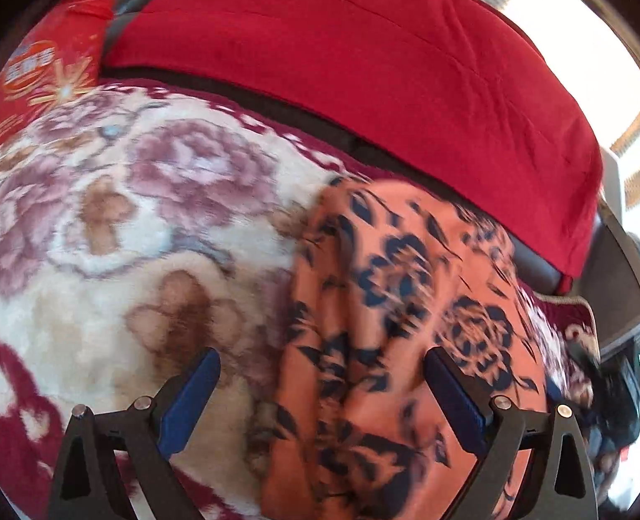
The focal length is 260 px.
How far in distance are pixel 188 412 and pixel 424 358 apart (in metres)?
0.106

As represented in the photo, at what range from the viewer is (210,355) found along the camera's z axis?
0.348ft

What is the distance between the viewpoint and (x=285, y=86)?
1.022 ft

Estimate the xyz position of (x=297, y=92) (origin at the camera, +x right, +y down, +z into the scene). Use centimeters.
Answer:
(-3.2, -24.9, 31.7)

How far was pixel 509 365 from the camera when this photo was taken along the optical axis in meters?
0.116

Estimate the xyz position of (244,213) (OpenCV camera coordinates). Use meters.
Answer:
(-0.057, -0.036, 0.185)

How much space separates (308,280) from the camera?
0.157 metres

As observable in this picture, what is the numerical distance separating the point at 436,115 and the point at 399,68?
0.099 m

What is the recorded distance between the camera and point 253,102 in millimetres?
318

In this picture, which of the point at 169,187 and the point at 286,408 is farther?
the point at 169,187

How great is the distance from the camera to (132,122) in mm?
173

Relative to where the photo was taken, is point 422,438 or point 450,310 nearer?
point 422,438

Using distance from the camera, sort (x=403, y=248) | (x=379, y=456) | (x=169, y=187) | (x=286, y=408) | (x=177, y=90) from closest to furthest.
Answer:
1. (x=379, y=456)
2. (x=286, y=408)
3. (x=403, y=248)
4. (x=169, y=187)
5. (x=177, y=90)

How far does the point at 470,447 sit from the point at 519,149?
0.537m

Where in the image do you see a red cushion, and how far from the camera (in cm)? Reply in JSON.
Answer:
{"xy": [383, 75], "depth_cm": 31.5}

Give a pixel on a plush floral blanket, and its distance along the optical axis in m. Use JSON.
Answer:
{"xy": [113, 241], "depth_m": 0.116}

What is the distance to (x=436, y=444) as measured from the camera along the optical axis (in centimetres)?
7.7

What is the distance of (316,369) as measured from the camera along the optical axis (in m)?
0.121

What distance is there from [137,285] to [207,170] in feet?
0.365
